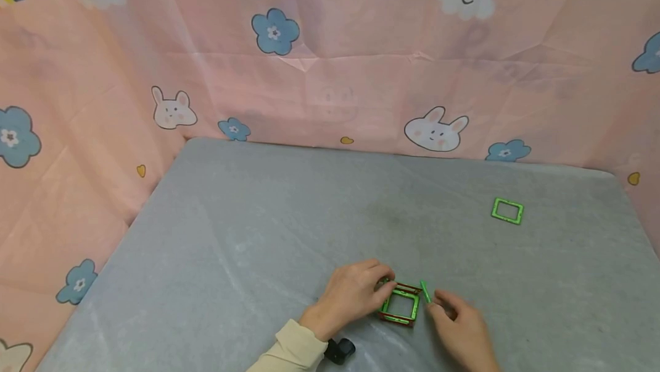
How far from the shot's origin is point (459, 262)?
535mm

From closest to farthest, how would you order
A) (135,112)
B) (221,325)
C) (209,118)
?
(221,325) < (135,112) < (209,118)

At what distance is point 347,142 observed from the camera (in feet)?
2.265

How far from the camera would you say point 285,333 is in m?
0.389

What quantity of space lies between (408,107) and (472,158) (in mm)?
209

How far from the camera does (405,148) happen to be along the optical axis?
68.2 cm

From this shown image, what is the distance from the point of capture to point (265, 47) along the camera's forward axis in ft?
1.861

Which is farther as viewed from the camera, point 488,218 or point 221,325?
point 488,218

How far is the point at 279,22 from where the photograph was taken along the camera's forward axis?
0.532 metres

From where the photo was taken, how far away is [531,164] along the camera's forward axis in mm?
666

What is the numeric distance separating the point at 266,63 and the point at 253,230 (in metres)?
0.361

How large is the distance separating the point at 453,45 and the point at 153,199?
68.2 centimetres

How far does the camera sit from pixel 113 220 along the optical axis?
1.884 feet

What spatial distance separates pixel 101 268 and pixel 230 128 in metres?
0.416

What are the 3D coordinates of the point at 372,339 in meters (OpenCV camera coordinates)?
(0.067, 0.269, 0.456)

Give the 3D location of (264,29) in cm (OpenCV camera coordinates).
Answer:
(-11.6, -30.6, 54.6)

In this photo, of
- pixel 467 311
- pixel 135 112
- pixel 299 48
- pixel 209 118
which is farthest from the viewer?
pixel 209 118

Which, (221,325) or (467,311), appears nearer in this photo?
(467,311)

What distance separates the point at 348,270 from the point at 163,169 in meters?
0.534

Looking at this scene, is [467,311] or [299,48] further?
[299,48]

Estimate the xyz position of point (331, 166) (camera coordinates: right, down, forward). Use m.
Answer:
(0.004, -0.050, 0.693)

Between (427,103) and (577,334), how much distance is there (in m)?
0.497

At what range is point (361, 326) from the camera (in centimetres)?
46.8
